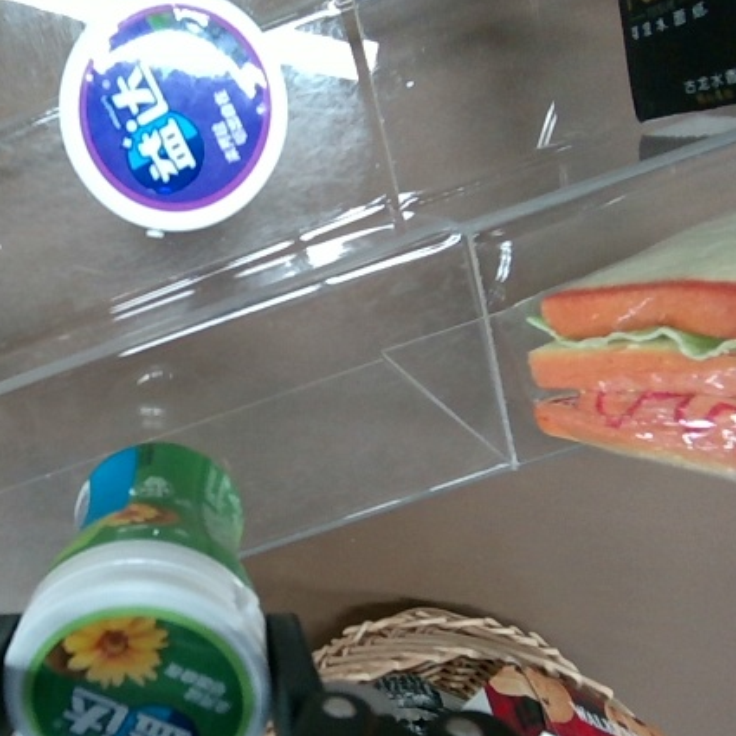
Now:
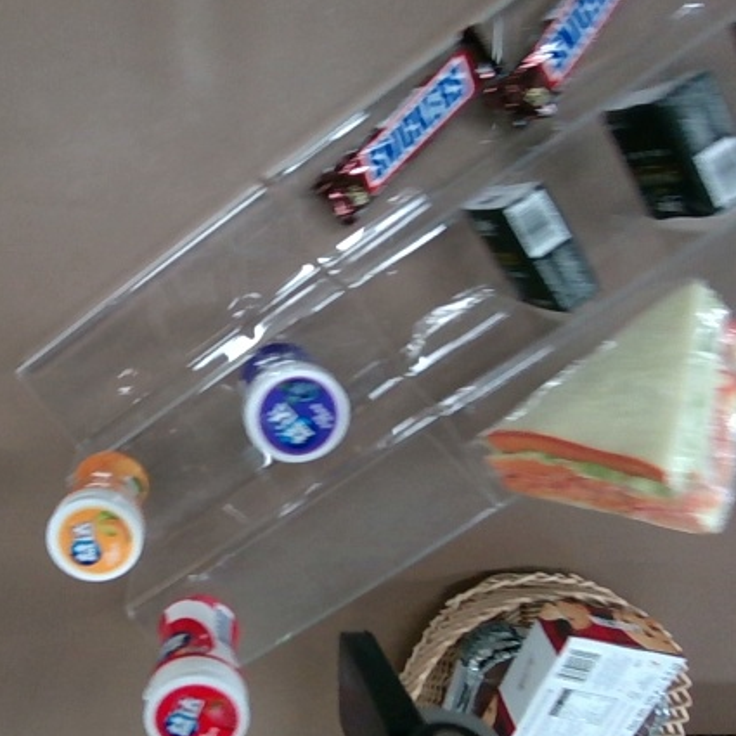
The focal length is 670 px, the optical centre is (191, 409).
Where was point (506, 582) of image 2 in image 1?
[440, 621]
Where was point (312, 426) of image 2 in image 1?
[201, 147]
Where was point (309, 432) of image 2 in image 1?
[188, 157]
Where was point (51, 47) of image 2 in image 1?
out of view
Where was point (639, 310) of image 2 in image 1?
out of view
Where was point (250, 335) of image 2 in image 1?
hidden
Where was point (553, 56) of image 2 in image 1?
out of view
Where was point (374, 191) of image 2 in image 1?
out of view
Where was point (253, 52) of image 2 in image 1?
out of view
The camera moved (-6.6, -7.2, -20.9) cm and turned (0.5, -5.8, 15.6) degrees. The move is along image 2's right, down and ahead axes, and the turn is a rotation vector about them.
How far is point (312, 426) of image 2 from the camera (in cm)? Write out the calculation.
Same point in image 1: (201, 147)
Lens distortion: small
Corrected for the turn = (201, 147) rotated by (-0.5, 5.8, -15.6) degrees = (198, 151)
Parallax in y = 151 - 426 = -275 px
Pixels from centre = 151 - 409 = -258 px
Depth = (focal length · move down - pixels from centre · move ahead) / parallax = (670 · (-7.2) - (-258) · (-20.9)) / (-275) = (-4824 - 5392.2) / (-275) = -10216.2 / (-275) = 37.1 cm
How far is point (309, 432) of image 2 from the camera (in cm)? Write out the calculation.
Same point in image 1: (188, 157)
Lens distortion: small
Corrected for the turn = (188, 157) rotated by (-0.5, 5.8, -15.6) degrees = (188, 165)
Parallax in y = 165 - 432 = -267 px
Pixels from centre = 165 - 409 = -244 px
Depth = (focal length · move down - pixels from centre · move ahead) / parallax = (670 · (-7.2) - (-244) · (-20.9)) / (-267) = (-4824 - 5099.6) / (-267) = -9923.6 / (-267) = 37.2 cm
